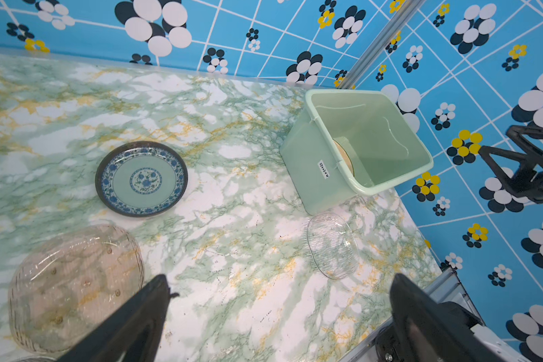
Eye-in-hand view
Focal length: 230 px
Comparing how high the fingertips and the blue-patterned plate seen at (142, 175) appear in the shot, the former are lower.
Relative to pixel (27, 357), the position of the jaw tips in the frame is higher.
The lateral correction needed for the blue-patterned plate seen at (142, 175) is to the left.
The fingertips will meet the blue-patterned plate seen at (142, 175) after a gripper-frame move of 26.5 cm to the left, 14.4 cm down and 32.5 cm forward.
